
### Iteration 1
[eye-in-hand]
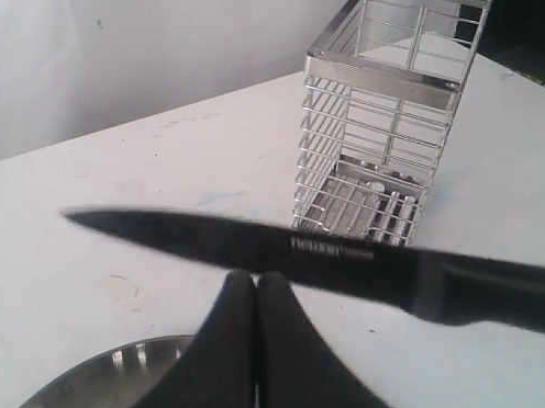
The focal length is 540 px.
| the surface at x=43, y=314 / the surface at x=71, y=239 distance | 0.088 m |
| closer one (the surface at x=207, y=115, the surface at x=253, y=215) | the surface at x=253, y=215 |
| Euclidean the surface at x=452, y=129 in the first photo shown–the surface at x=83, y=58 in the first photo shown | 0.480 m |

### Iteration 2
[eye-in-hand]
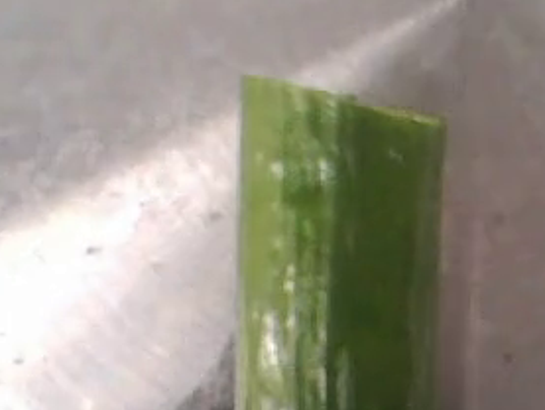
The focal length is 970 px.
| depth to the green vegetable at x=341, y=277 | 0.102 m |
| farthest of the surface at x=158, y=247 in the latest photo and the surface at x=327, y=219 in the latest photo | the surface at x=158, y=247 in the latest photo |
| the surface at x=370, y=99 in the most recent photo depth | 0.130 m |
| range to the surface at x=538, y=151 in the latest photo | 0.128 m |
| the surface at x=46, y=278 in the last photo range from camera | 0.128 m |
